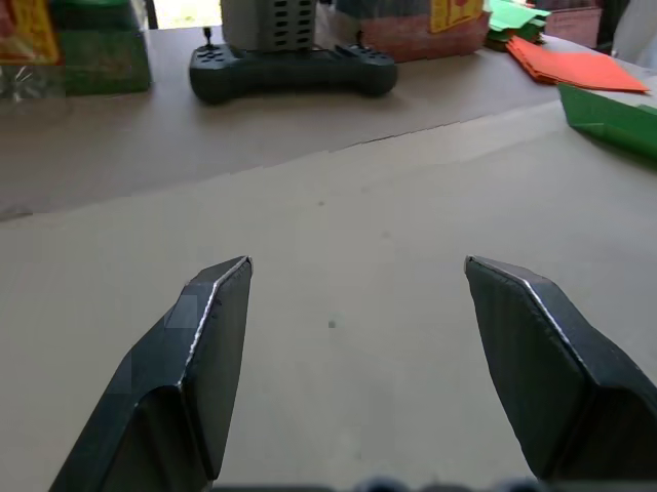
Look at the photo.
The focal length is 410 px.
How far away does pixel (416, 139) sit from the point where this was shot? 14.0 inches
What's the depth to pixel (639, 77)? 20.3 inches
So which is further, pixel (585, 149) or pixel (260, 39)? pixel (260, 39)
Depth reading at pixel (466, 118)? 15.7 inches
